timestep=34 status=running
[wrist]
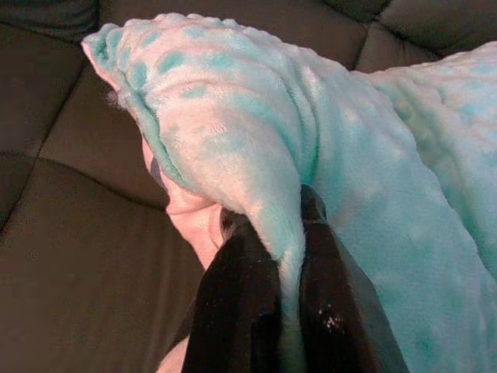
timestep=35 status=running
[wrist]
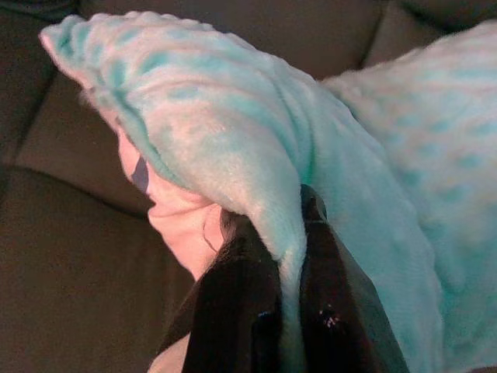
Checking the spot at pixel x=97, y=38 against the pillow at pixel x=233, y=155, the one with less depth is the pillow at pixel x=233, y=155.
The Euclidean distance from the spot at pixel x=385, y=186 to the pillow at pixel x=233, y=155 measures 78 millimeters.
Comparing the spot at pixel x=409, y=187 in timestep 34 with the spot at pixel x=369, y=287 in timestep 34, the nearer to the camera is the spot at pixel x=369, y=287 in timestep 34.
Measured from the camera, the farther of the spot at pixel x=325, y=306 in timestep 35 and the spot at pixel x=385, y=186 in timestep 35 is the spot at pixel x=385, y=186 in timestep 35.
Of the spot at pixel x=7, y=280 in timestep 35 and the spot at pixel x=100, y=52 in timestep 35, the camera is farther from the spot at pixel x=7, y=280 in timestep 35.
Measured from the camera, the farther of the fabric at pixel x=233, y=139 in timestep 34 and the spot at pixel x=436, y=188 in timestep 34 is the spot at pixel x=436, y=188 in timestep 34.
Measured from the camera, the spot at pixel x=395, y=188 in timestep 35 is 128 millimeters away.
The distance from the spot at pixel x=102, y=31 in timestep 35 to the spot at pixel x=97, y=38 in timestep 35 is 5 millimeters.
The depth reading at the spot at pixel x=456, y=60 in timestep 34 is 231 millimeters.
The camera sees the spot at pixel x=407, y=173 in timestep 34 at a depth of 124 millimeters.
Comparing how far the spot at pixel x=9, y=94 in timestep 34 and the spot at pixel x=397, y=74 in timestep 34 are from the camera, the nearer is the spot at pixel x=397, y=74 in timestep 34.
